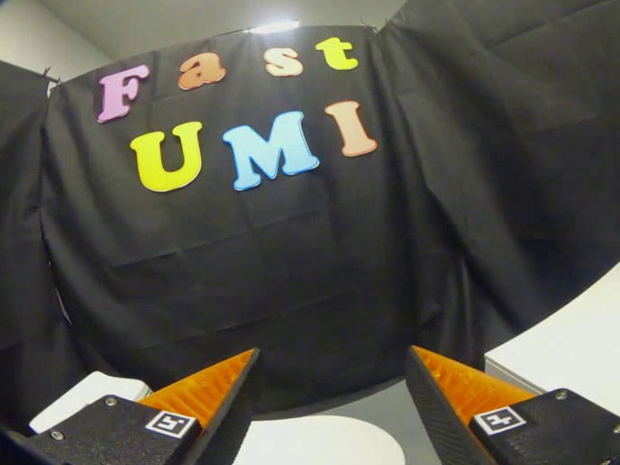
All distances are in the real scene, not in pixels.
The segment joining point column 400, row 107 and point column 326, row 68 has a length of 1.5 ft.
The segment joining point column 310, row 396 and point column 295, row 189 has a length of 3.5 ft.
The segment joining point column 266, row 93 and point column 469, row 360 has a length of 5.4 ft.
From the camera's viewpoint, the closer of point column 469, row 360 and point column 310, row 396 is point column 469, row 360.
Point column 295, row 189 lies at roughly 4.0 ft from the camera.
